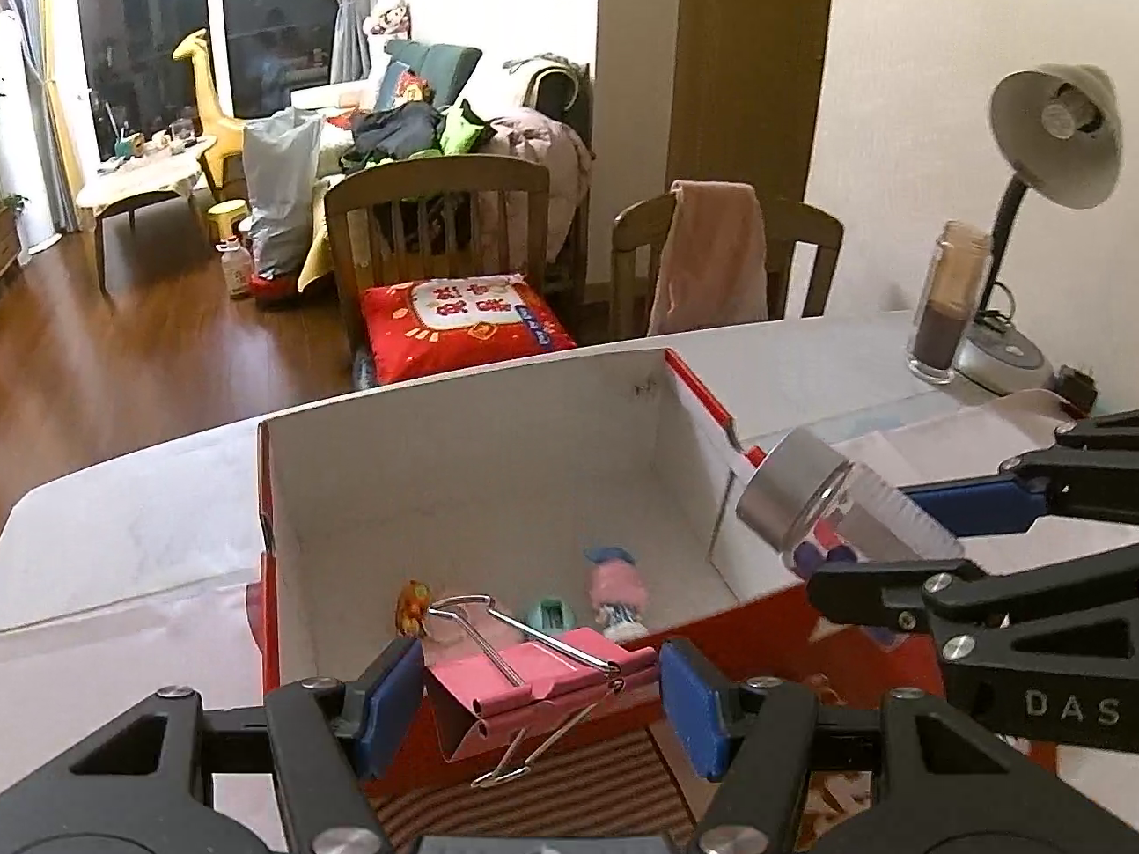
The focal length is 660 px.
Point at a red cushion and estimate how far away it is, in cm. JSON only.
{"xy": [460, 320], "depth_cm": 108.8}
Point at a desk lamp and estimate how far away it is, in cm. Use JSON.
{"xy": [1050, 143], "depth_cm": 40.7}
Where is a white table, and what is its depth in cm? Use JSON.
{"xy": [135, 522], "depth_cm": 46.3}
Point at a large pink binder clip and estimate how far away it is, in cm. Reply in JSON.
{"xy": [540, 685], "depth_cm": 14.0}
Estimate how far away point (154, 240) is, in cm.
313.5
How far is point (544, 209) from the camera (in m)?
1.245
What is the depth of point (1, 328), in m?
2.458
